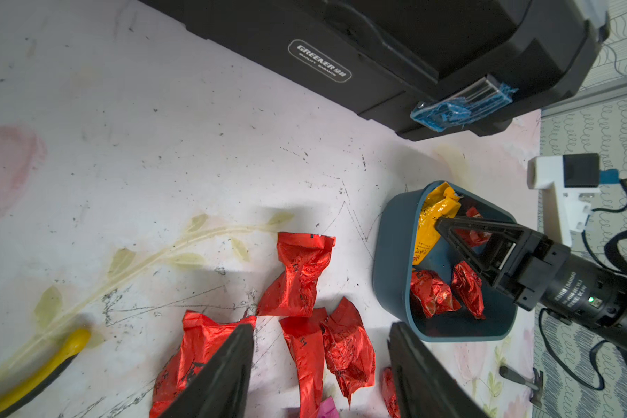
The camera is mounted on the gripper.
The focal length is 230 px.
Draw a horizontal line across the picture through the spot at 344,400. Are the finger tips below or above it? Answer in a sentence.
In the picture, the finger tips are above the spot at 344,400.

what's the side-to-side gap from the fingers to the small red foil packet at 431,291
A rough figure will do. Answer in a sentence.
The left/right displacement of the small red foil packet at 431,291 relative to the tool tip is 14 cm right.

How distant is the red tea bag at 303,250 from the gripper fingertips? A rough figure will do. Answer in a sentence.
The gap from the gripper tips to the red tea bag at 303,250 is around 11 cm.

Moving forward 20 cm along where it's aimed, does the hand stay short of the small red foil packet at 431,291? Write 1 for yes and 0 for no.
0

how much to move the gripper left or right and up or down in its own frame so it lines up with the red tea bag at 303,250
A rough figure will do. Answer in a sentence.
In the gripper's own frame, pointing the fingers straight at the red tea bag at 303,250 calls for a shift of 2 cm left and 4 cm down.

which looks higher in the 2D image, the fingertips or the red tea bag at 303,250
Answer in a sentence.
The red tea bag at 303,250 is higher in the 2D image.

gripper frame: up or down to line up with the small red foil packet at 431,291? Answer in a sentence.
In the gripper's frame, pointing straight at the small red foil packet at 431,291 requires the gripper to move down.

